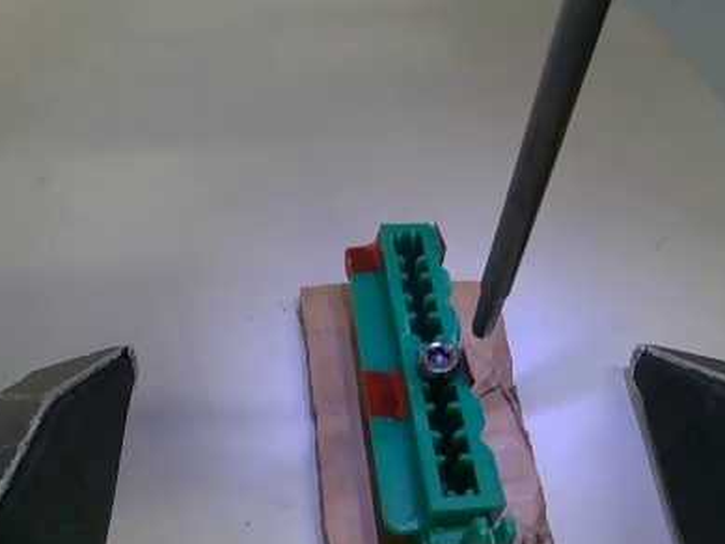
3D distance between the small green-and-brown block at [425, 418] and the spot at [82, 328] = 5 centimetres
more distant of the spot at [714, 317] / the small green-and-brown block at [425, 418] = the spot at [714, 317]
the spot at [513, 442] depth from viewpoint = 9 centimetres
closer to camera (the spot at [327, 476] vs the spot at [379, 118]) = the spot at [327, 476]
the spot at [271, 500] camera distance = 9 centimetres
